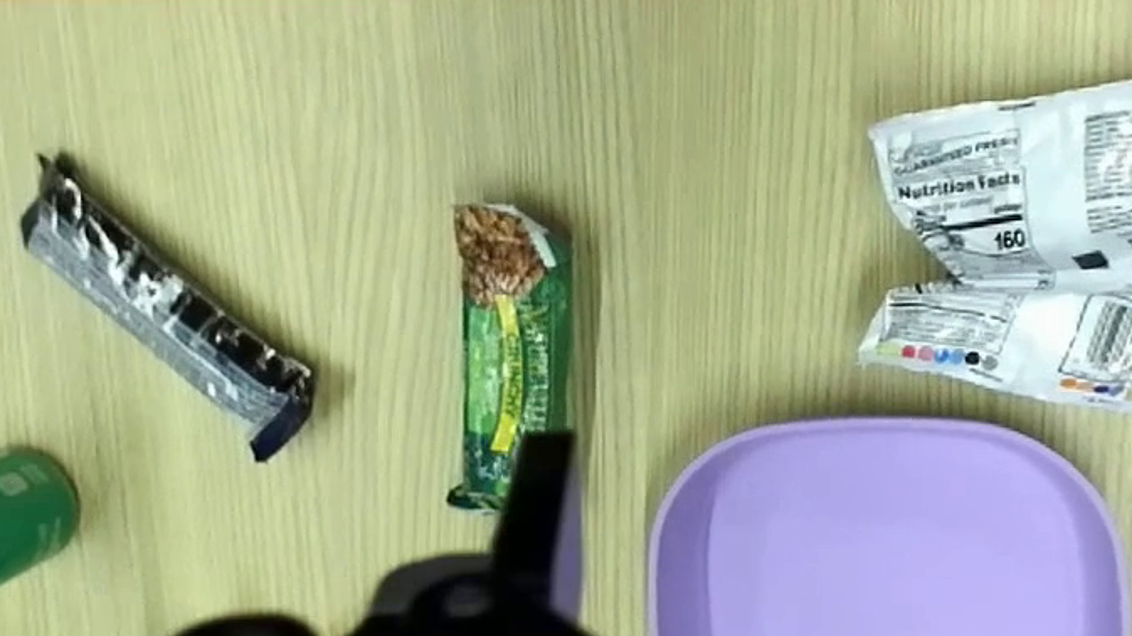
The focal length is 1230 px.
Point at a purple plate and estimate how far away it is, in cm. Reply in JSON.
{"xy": [890, 586], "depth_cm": 50.3}
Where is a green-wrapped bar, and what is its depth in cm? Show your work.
Pixel: (517, 355)
Endpoints: (463, 356), (569, 358)
Apparent size = sqrt((569 - 463)^2 + (358 - 356)^2) = 106 px
Actual size ≈ 4.3 cm
Depth = focal length * actual size / apparent size = 1230 * 4.3 / 106 = 49.9 cm
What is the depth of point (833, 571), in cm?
50.6
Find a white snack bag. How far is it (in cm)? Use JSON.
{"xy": [1055, 248], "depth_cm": 43.3}
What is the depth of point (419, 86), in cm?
49.8
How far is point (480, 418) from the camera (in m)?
0.500
